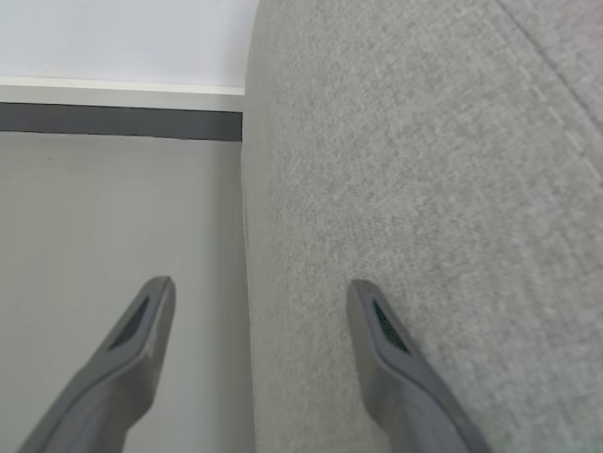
Say the depth of pixel (315, 143).
144 millimeters
Camera-to-pixel (9, 407) range?
306 millimeters
If you measured from the camera, would pixel (497, 394) or pixel (6, 153) be closer?
pixel (497, 394)
I'd like the distance from the camera to pixel (486, 135).
94 millimeters
Tell me the distance from the viewpoint to pixel (87, 284).
387 millimeters
What's the z-distance of pixel (294, 383) from the camera?
131 millimeters
What's the 3D distance pixel (6, 153) to pixel (294, 383)?
487 millimeters
